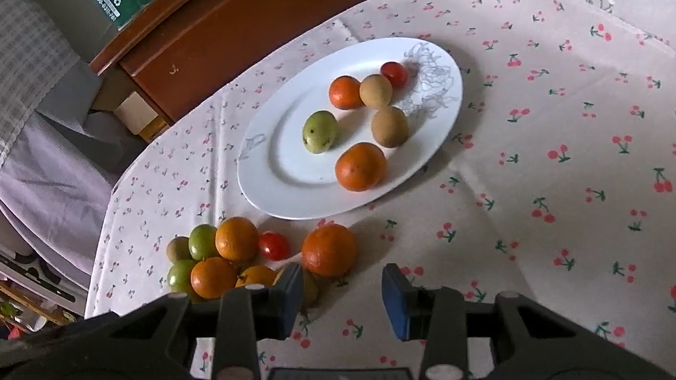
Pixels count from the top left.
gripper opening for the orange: 3 cm
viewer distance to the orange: 20 cm
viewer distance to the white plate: 27 cm
